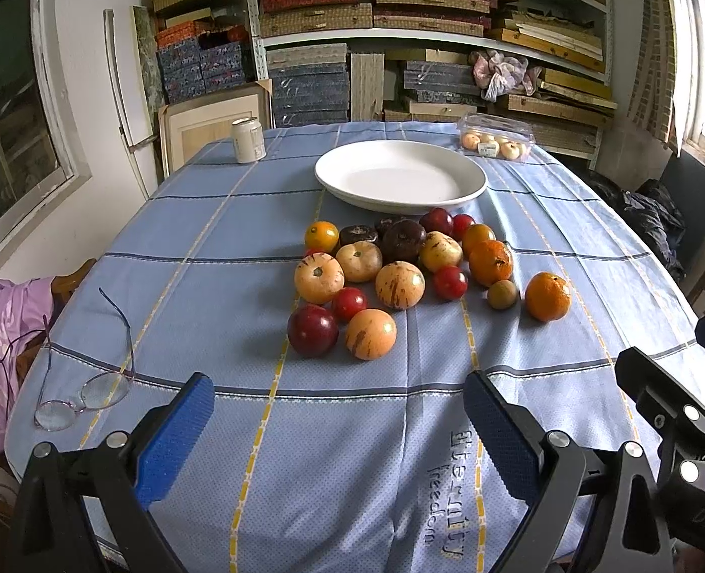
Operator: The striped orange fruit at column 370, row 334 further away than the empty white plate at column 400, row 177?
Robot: No
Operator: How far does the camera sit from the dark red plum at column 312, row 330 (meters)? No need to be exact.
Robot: Around 0.23 m
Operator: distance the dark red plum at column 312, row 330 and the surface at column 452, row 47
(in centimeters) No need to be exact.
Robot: Around 170 cm
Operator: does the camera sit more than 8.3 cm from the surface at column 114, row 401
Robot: Yes
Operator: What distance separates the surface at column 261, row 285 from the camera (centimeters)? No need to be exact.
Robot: Around 31 cm
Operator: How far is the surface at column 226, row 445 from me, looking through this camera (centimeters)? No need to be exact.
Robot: Around 19 cm
